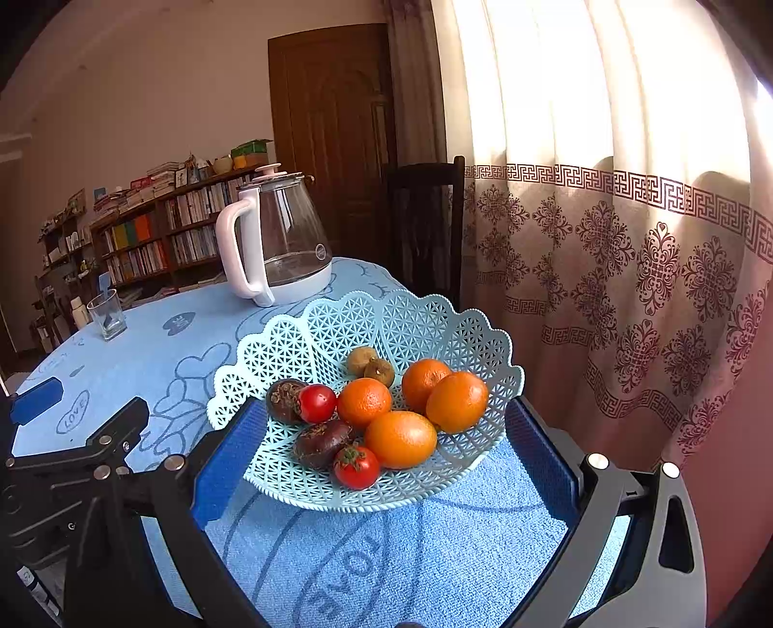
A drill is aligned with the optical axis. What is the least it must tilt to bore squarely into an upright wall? 28°.
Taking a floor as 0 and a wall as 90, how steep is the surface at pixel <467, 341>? 54°.
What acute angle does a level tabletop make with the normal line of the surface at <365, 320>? 36°.
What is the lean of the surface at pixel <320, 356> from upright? 47°.
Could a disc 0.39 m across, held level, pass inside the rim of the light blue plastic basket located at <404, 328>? No.
